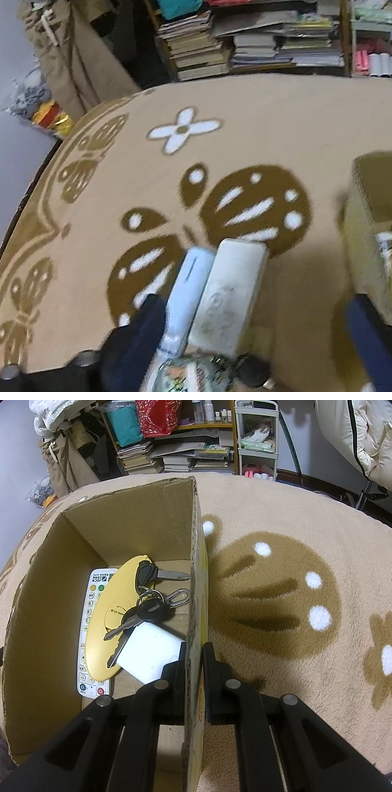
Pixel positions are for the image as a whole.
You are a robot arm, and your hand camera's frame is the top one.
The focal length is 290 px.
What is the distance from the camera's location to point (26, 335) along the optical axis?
0.332 metres

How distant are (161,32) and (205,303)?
3.391 ft

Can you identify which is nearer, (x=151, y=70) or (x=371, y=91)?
(x=371, y=91)

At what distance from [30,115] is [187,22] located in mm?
716

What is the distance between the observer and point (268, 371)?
0.701ft

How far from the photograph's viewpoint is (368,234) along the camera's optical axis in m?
0.160

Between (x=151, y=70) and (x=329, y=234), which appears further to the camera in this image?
(x=151, y=70)

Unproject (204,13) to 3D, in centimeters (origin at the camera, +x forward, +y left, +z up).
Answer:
(92.7, 0.4, 66.2)

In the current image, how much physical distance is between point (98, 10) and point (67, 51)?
191 millimetres

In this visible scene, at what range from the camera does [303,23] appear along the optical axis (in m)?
0.876

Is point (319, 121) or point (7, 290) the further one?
point (7, 290)

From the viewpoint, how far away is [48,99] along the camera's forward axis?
107.8cm

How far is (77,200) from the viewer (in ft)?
1.412

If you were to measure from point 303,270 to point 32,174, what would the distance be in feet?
4.257

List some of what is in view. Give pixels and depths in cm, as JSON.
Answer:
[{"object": "single key", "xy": [265, 379], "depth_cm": 21.0}, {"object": "small white cart", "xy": [375, 9], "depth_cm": 70.6}, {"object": "cluttered bookshelf", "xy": [252, 30], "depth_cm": 94.9}, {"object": "patterned case", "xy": [190, 387], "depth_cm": 21.3}, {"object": "light blue box", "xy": [188, 285], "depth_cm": 26.8}, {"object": "white box", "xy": [232, 290], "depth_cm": 25.7}]

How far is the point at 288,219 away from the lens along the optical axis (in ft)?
0.946

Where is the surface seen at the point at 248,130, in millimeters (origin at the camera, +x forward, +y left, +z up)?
(381, -67, 87)

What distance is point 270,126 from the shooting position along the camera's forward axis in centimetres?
37.4
